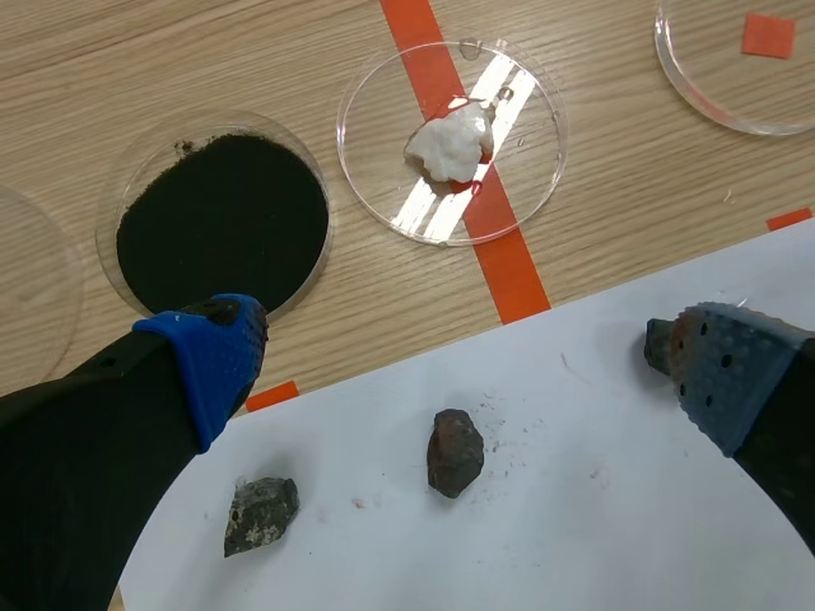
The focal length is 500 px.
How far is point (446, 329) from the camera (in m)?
0.19
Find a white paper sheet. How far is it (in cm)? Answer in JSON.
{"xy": [573, 536], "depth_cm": 17.9}
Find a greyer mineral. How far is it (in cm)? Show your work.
Location: (261, 513)
Edge pixels: (261, 479), (261, 545)
Apparent size = 545 - 479 = 66 px
True size ≈ 2.3 cm
Depth = focal length · true size / apparent size = 500 · 2.3 / 66 = 17.4 cm
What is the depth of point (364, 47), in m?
0.21
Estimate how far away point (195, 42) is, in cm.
21.0
